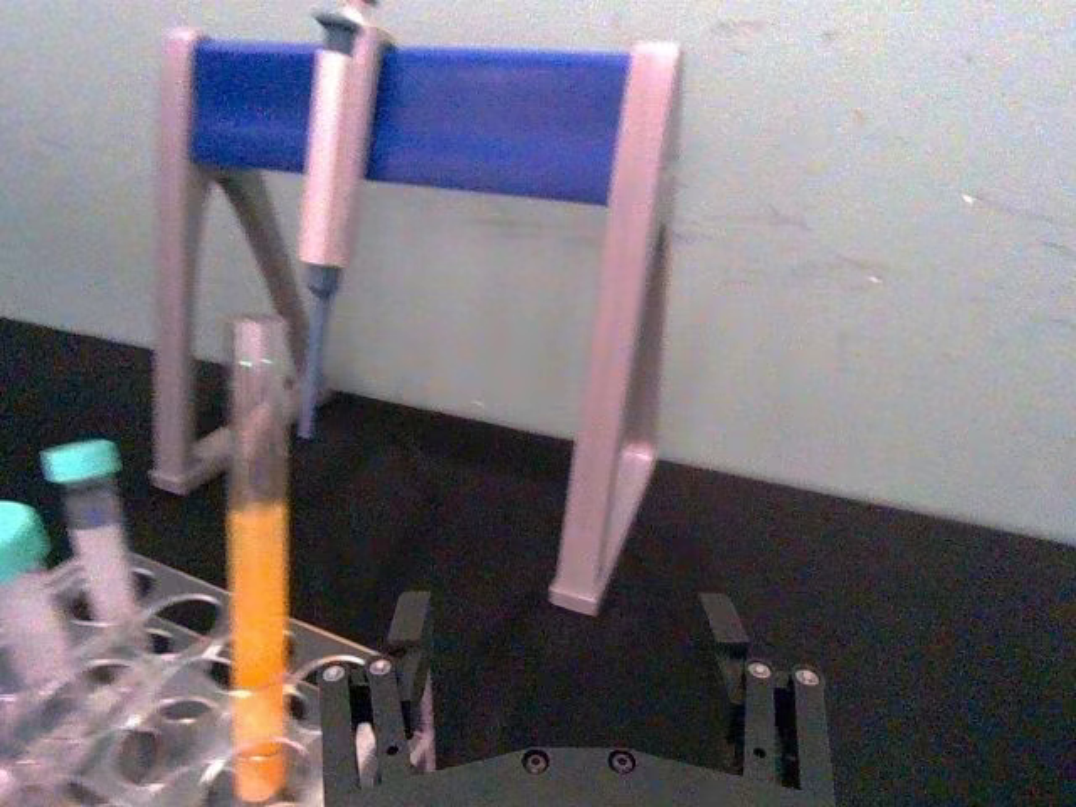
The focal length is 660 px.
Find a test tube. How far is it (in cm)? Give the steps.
Location: (259, 337)
Opposite edges: (229, 559), (286, 559)
Apparent span = 286 − 229 = 57 px
True span ≈ 1.9 cm
Depth = focal length × true span / apparent span = 660 × 1.9 / 57 = 22.0 cm
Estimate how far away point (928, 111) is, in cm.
36.0
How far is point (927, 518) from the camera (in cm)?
43.9
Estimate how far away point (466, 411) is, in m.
0.547
